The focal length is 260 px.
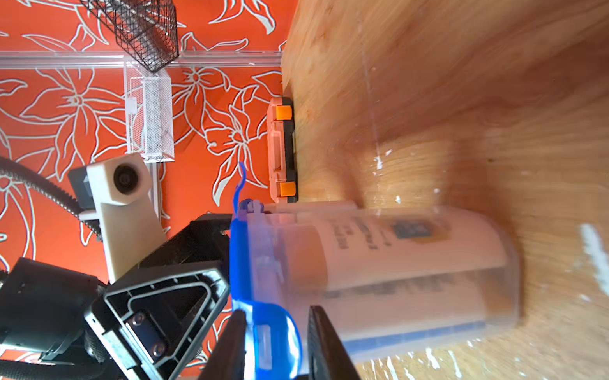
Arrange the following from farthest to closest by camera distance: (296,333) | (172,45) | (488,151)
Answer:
1. (172,45)
2. (488,151)
3. (296,333)

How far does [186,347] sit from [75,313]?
0.119m

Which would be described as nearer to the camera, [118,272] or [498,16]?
[498,16]

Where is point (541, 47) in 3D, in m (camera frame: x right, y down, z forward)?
(0.108, -0.062, 0.129)

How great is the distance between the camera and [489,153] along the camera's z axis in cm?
15.9

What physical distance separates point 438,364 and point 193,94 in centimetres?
85.1

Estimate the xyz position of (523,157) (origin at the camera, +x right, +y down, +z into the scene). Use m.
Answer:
(0.108, -0.016, 0.142)

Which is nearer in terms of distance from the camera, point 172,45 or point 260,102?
point 172,45

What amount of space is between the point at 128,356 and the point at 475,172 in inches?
9.45

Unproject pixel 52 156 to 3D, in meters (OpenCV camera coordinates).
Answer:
(-0.760, -0.094, 0.708)

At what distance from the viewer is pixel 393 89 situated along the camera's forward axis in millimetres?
243

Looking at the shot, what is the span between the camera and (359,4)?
0.291 metres

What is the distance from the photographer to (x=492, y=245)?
15.2 cm

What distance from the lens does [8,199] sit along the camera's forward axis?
68.4cm

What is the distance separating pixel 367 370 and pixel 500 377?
0.211 meters

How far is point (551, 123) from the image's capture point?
0.421 feet

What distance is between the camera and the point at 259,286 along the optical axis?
0.112 meters

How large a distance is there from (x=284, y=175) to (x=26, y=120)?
2.588 ft

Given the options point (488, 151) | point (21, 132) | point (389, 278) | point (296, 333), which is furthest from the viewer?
point (21, 132)

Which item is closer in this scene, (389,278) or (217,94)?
(389,278)

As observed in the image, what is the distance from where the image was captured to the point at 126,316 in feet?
0.512

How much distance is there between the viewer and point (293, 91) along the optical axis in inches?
26.56

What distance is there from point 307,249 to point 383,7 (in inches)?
9.23
